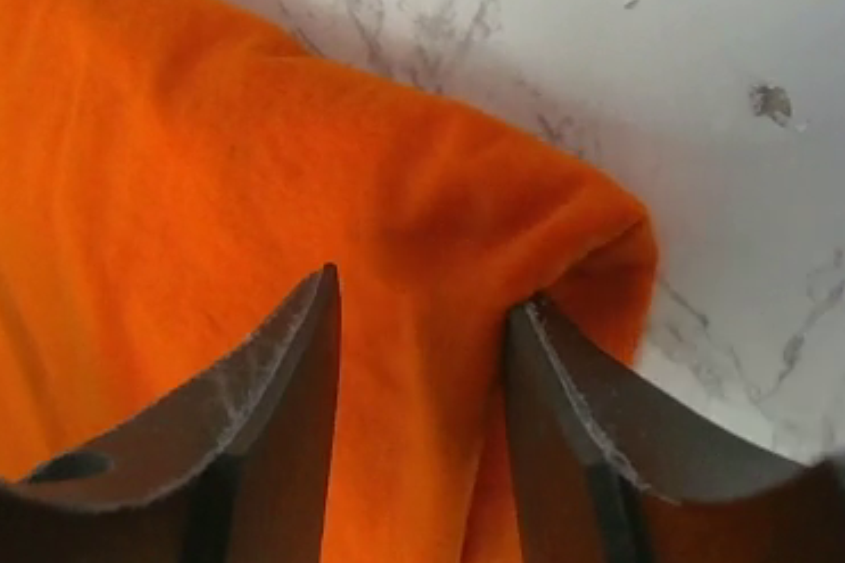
Operator: How far across, left or right, is the orange cloth at pixel (146, 162) from the jaws? Answer in centimetres. No need to be exact. Tell me briefly.
Robot: Should be 6 cm to the left.
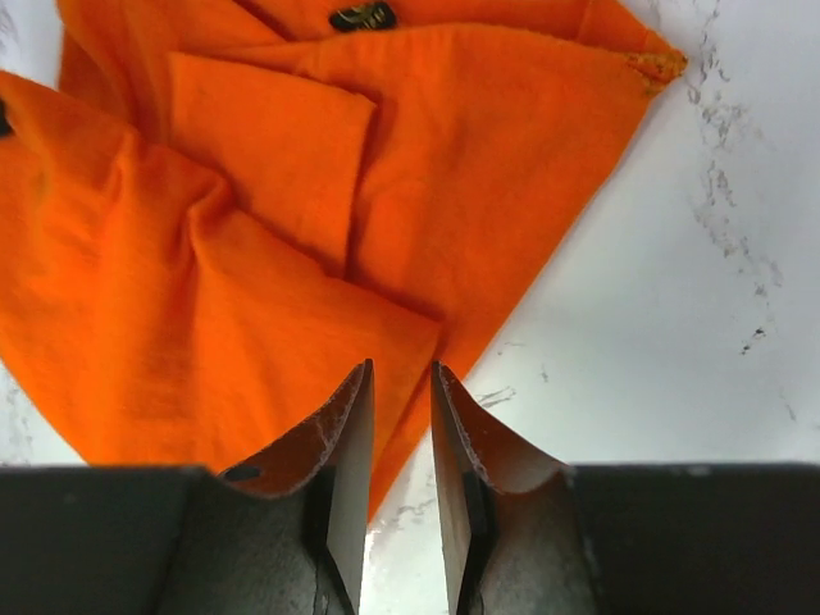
Operator: How far across, left or right, is the orange cloth at pixel (258, 199) from the jaws? Answer in centimetres. No need to be exact. Tell me briefly.
Robot: Should be 5 cm to the left.
